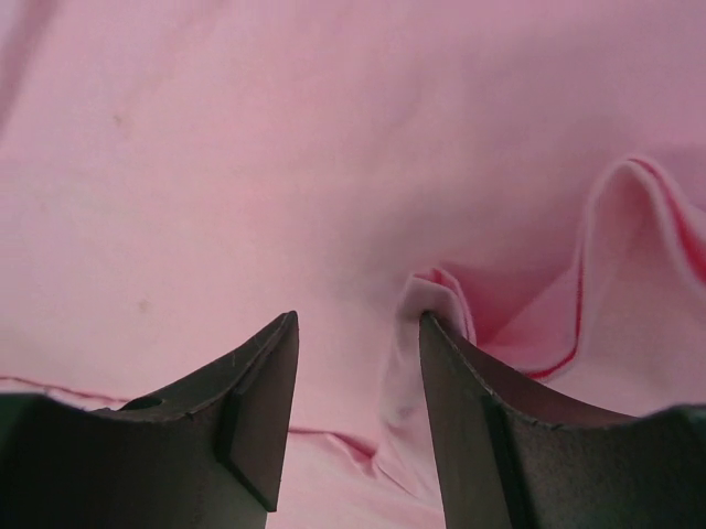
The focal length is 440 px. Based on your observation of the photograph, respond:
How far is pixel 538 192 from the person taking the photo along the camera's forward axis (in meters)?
0.135

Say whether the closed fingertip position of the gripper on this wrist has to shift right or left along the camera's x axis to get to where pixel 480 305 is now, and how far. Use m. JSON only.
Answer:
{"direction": "right", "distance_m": 0.044}

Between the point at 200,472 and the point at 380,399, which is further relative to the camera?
the point at 380,399

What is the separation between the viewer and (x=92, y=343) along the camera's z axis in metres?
0.283

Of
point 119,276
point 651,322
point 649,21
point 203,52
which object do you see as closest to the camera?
point 649,21

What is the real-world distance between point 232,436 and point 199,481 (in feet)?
0.042

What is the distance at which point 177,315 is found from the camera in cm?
23.3

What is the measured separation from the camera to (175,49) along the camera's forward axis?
0.174 metres

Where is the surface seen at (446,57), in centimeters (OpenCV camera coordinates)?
(2.6, -6.6, 13.3)

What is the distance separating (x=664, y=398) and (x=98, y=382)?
32.5cm

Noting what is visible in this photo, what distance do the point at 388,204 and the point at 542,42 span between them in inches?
2.69

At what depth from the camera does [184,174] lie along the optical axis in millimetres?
196

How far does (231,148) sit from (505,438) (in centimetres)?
15.9

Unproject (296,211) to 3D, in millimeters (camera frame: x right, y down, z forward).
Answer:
(-27, -24, 176)

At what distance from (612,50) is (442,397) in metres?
0.102

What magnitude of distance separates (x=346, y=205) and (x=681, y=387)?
127 millimetres

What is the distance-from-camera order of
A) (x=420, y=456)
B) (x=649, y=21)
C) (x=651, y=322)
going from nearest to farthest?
(x=649, y=21)
(x=651, y=322)
(x=420, y=456)

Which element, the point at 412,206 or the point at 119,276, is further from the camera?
the point at 119,276

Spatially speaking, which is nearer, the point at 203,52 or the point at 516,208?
the point at 516,208

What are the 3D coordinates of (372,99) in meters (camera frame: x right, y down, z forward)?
(0.004, -0.058, 0.147)

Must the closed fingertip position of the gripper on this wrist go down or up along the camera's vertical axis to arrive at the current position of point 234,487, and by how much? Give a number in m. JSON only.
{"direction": "down", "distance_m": 0.020}

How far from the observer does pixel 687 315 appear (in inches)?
5.04

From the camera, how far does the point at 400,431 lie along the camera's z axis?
0.629 feet

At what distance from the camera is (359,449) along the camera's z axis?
20.9 centimetres

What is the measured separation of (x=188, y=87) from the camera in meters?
0.179

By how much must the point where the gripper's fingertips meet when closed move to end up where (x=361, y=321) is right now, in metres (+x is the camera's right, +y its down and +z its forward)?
(0.001, 0.003, 0.032)

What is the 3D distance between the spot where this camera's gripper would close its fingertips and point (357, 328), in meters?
0.034
